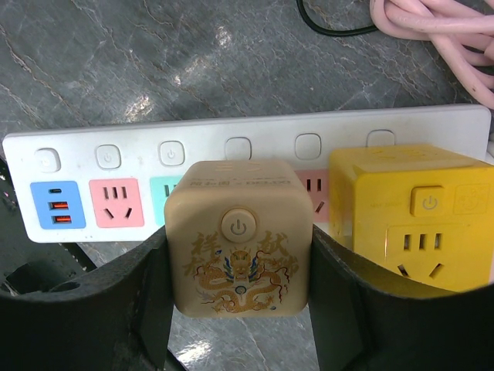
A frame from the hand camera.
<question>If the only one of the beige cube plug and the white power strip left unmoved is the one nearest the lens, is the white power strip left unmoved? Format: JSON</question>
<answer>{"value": "no"}</answer>
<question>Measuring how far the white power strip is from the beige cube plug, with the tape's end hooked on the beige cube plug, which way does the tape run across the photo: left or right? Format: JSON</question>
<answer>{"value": "left"}</answer>
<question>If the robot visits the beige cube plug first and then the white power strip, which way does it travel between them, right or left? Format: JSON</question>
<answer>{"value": "left"}</answer>
